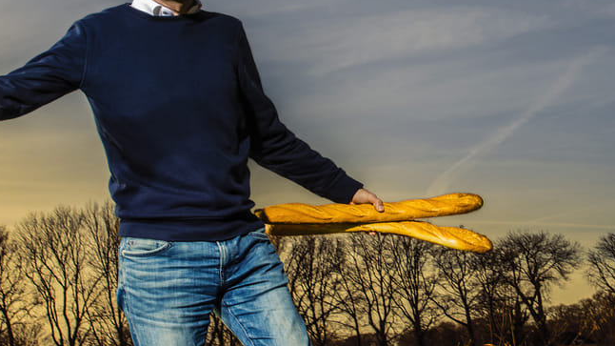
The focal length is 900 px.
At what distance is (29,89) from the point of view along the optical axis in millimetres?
2793

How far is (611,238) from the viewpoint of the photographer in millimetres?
47907

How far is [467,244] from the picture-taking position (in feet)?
9.96

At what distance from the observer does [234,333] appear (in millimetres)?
2882

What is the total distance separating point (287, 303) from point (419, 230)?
0.57 metres

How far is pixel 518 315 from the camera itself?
9475mm

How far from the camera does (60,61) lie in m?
2.87

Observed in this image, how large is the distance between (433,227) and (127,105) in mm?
1095

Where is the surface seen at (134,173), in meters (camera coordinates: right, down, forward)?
(-0.51, 0.01, 2.79)

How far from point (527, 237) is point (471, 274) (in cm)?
656

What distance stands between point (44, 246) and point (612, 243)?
29.5 metres

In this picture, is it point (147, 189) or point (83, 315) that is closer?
point (147, 189)

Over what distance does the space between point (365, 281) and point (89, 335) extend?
9953mm

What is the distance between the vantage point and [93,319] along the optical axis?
107ft

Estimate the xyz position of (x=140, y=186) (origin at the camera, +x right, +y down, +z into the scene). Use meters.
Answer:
(-0.49, 0.04, 2.77)

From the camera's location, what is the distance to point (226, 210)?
2763 mm

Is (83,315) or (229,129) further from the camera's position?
(83,315)

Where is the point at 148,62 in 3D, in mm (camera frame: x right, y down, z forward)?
(-474, -329, 2846)

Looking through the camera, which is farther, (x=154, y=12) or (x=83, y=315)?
(x=83, y=315)

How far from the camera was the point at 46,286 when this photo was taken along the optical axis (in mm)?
34024

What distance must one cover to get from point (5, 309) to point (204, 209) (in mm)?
32970
